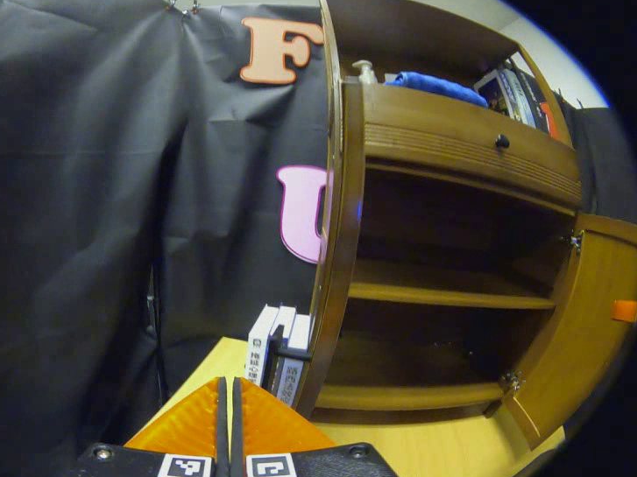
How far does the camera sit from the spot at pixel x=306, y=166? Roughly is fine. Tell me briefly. Maybe 29 inches.
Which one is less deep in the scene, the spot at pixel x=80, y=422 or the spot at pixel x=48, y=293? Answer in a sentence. The spot at pixel x=48, y=293 sits closer.
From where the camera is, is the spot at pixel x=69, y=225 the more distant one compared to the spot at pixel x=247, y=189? no
